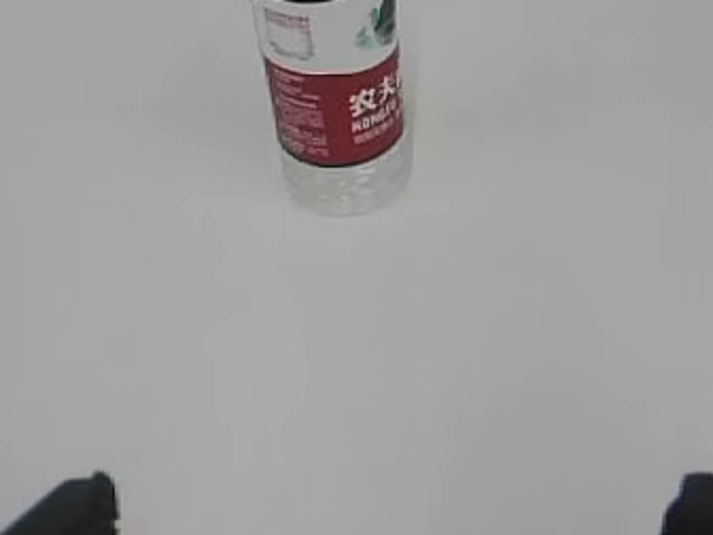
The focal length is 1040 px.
Q: quick q: pixel <607, 115> farther from cam than pixel <633, 334>? Reply YES or NO.
A: YES.
Q: Estimate the camera's range to pixel <620, 440>. Tell me briefly.
A: Pixel <620, 440> appears at a camera distance of 40.7 cm.
Q: Pixel <270, 81> or pixel <189, 109>: which one is nearer the camera? Tell me briefly.
A: Pixel <270, 81> and pixel <189, 109> differ in depth, and the closer of them is pixel <270, 81>.
Q: How far would I have to move to get from pixel <270, 81> to pixel <633, 334> in a straight line? Tell me briefly.
A: The actual distance between pixel <270, 81> and pixel <633, 334> is close to 19.1 cm.
